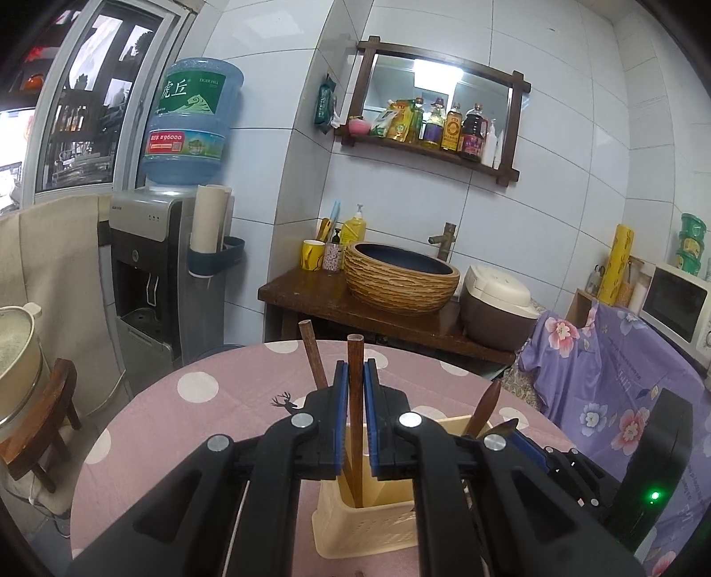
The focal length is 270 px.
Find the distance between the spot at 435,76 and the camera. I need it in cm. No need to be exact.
roughly 85 centimeters
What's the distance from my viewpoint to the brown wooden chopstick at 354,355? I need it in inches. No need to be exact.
roughly 5 inches
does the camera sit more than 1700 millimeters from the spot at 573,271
no
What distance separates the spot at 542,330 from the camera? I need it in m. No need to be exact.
roughly 0.71 meters
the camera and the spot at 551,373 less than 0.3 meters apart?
no
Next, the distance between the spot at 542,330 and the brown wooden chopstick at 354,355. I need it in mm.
roughly 835 millimeters
